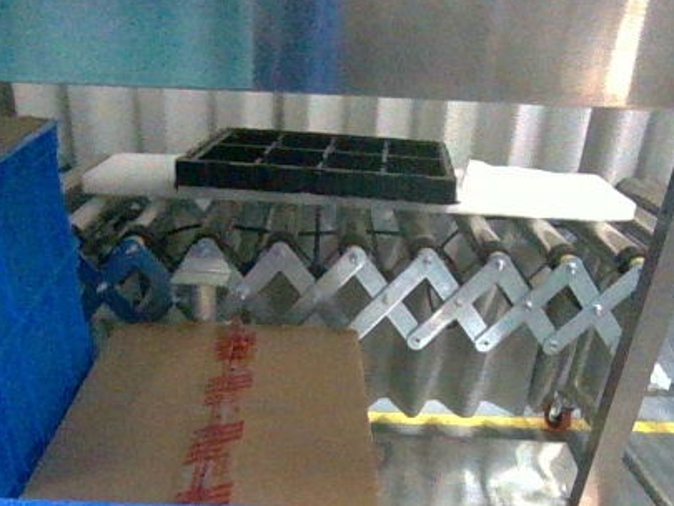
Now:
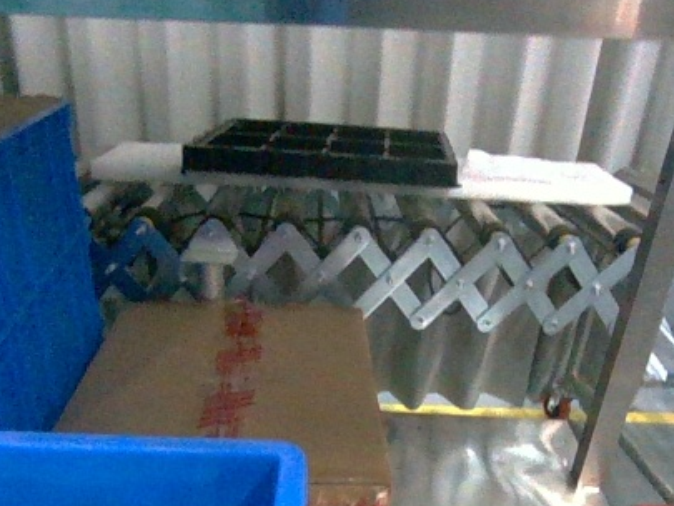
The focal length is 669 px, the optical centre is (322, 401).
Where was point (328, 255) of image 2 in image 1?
[323, 275]
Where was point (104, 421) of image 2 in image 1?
[90, 456]
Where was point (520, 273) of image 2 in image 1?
[519, 294]
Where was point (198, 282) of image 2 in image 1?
[190, 302]
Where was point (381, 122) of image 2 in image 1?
[381, 130]
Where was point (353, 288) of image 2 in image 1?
[348, 308]
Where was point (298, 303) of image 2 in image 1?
[292, 324]
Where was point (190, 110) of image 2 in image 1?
[186, 114]
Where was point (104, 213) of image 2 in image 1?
[95, 230]
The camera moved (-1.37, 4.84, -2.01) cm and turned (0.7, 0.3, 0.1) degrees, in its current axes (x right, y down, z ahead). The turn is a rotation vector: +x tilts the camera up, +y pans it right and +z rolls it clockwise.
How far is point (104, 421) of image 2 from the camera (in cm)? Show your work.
Match in image 1: (90, 456)
Lens distortion: small
With the camera's turn undone = (90, 456) rotated by (-0.7, -0.3, -0.1) degrees = (86, 465)
Shift in y = 465 - 421 = 44 px
Pixels from centre = 465 - 401 = 64 px
Depth = (focal length × move down - pixels from centre × move ahead) / shift = (669 × 4.84 - 64 × (-2.01)) / 44 = (3237.96 - (-128.64)) / 44 = 3366.6 / 44 = 76.5 cm
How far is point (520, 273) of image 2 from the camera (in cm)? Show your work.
Match in image 1: (519, 294)
Lens distortion: small
With the camera's turn undone = (519, 294) rotated by (-0.7, -0.3, -0.1) degrees = (515, 302)
Shift in y = 302 - 273 = 29 px
Pixels from centre = 302 - 401 = -99 px
Depth = (focal length × move down - pixels from centre × move ahead) / shift = (669 × 4.84 - (-99) × (-2.01)) / 29 = (3237.96 - 198.99) / 29 = 3038.97 / 29 = 104.8 cm
